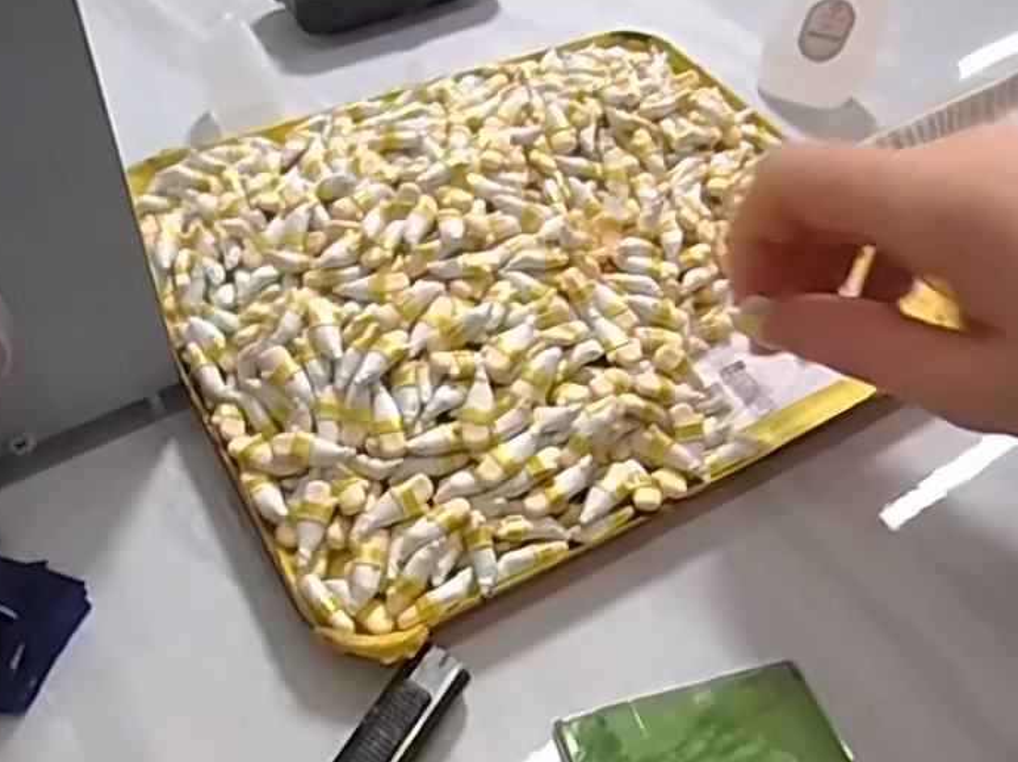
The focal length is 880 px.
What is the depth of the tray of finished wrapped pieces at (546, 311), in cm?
29.4
